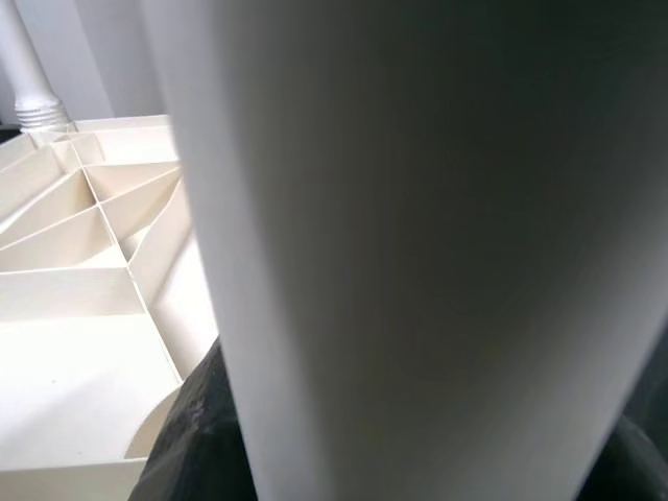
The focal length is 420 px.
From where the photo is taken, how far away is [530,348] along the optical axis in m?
0.070

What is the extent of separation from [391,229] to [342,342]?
22mm

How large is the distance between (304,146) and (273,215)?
1.2 cm

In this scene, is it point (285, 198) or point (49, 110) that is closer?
point (285, 198)

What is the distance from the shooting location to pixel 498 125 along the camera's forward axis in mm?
56

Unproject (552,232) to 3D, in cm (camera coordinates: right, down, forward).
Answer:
(3.2, -0.2, 6.1)

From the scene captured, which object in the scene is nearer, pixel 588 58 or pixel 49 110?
pixel 588 58

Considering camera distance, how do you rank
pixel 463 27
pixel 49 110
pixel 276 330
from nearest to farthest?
pixel 463 27 < pixel 276 330 < pixel 49 110

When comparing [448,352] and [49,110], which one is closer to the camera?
[448,352]

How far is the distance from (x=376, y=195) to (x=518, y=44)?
0.086ft

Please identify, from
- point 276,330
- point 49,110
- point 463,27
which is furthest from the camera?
point 49,110

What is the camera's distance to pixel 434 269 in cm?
6.4

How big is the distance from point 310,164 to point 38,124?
493mm

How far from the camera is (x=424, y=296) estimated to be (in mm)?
66

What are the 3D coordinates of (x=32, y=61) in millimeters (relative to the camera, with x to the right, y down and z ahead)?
(-303, -183, 415)

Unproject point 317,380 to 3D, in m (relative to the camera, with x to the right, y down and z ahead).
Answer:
(-0.003, 0.025, 0.075)

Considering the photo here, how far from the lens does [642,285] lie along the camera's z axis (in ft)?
0.223

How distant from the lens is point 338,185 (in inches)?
2.43

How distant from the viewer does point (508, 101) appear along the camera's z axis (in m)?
0.055

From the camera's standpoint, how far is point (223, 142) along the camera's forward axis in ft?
0.212

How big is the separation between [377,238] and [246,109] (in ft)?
0.089

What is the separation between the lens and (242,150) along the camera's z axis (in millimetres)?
64
